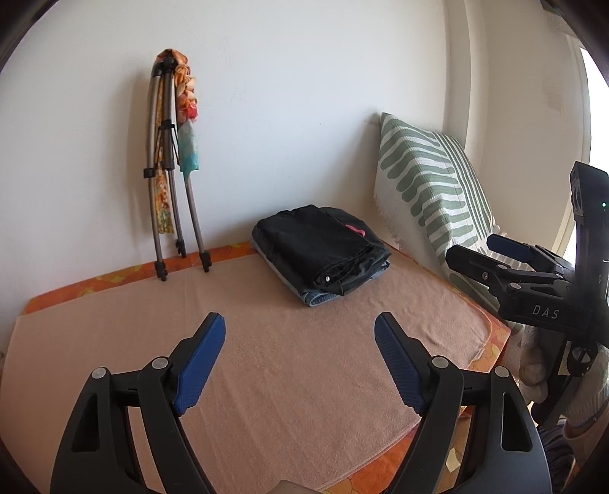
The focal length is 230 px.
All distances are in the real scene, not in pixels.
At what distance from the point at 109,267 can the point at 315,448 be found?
62.7 cm

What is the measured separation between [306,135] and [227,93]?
0.251 m

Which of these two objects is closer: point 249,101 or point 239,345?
point 239,345

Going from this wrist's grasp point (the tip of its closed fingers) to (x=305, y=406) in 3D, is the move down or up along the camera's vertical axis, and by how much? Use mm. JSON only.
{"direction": "down", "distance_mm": 174}

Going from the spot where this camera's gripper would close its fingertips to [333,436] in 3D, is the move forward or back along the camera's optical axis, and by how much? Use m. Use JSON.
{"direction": "forward", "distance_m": 0.097}

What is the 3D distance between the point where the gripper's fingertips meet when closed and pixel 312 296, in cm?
30.4

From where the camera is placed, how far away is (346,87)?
1.867 feet

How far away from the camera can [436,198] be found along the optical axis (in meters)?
0.583

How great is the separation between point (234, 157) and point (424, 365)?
0.579 meters

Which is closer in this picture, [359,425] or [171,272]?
[359,425]

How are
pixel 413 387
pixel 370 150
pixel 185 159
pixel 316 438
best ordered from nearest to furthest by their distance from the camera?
1. pixel 413 387
2. pixel 316 438
3. pixel 185 159
4. pixel 370 150

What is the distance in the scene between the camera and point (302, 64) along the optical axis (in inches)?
18.72

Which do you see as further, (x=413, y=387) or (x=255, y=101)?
(x=255, y=101)

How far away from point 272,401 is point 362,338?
19.0 cm

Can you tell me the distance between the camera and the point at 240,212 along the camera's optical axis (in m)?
0.616

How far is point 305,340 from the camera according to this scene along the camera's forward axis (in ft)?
1.220

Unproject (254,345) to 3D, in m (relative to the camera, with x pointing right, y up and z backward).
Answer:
(-0.074, -0.152, -0.353)

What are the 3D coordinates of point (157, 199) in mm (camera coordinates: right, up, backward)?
(-310, 114, -430)

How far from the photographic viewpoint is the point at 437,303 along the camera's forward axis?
465mm

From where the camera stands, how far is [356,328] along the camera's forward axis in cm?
39.9

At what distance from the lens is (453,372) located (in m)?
0.062

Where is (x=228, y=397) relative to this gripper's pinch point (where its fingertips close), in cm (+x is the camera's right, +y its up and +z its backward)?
(-9.9, -16.6, -13.6)

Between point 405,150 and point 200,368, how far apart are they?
29.49 inches

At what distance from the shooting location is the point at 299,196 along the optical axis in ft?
2.239

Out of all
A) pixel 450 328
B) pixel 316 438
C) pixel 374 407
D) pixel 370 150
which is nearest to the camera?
pixel 316 438

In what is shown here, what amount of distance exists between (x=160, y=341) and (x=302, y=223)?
408 mm

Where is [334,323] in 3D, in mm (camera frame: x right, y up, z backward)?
(63, -130, -409)
